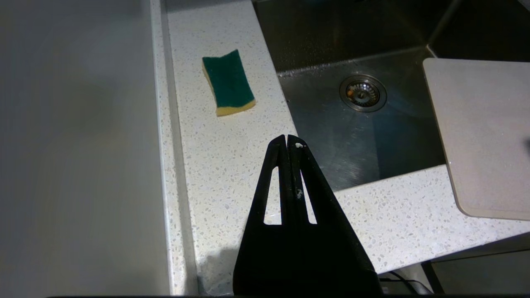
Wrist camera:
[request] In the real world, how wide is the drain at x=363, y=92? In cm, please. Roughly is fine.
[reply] 12 cm
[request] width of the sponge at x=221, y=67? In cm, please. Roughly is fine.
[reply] 5 cm
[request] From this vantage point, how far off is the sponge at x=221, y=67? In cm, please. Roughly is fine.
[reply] 39 cm
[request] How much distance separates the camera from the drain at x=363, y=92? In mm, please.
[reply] 682 mm
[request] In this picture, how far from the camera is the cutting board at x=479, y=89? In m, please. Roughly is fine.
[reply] 0.40 m
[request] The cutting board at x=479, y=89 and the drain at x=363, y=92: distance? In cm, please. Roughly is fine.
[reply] 30 cm
